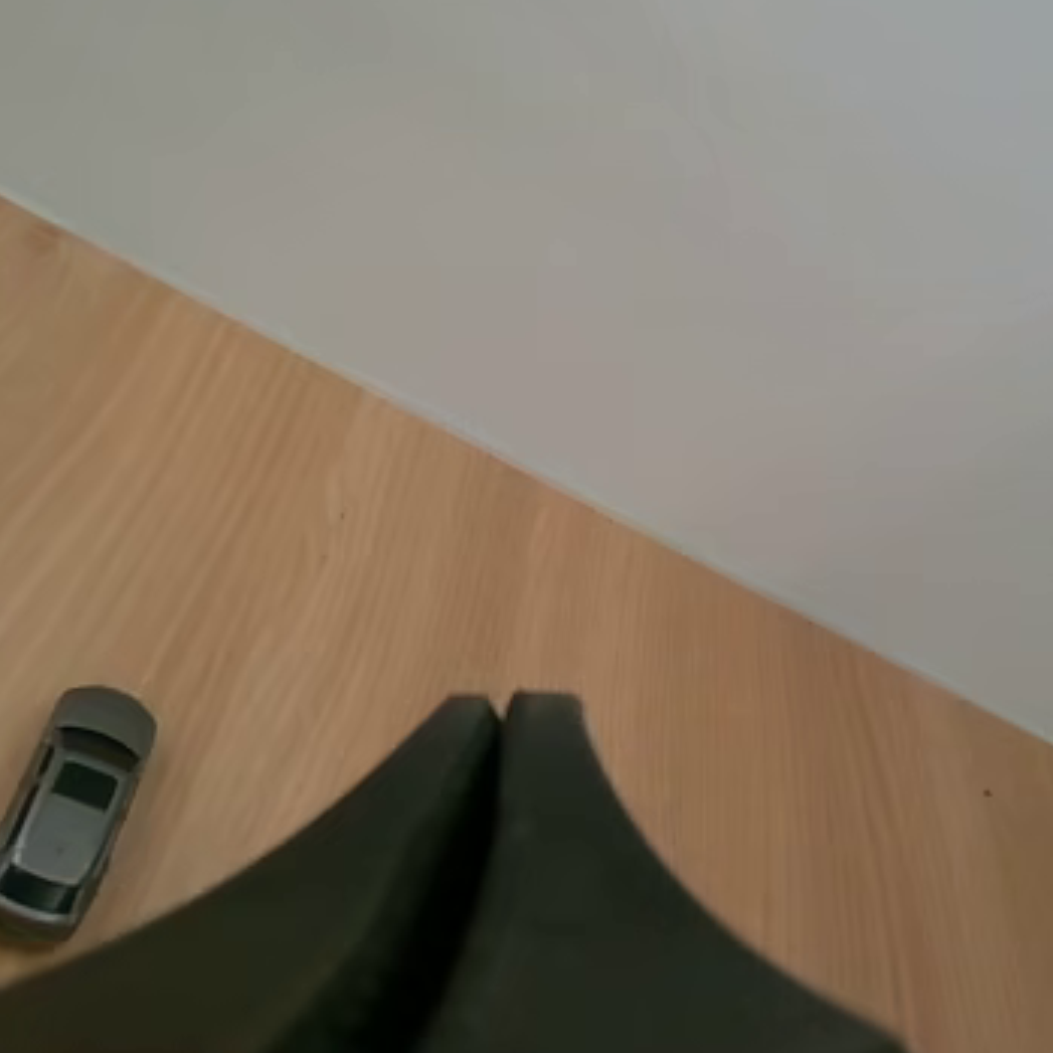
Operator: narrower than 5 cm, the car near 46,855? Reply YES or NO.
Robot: YES
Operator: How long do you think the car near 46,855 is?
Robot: 6.4 cm
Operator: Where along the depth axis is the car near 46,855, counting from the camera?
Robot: 26.2 cm
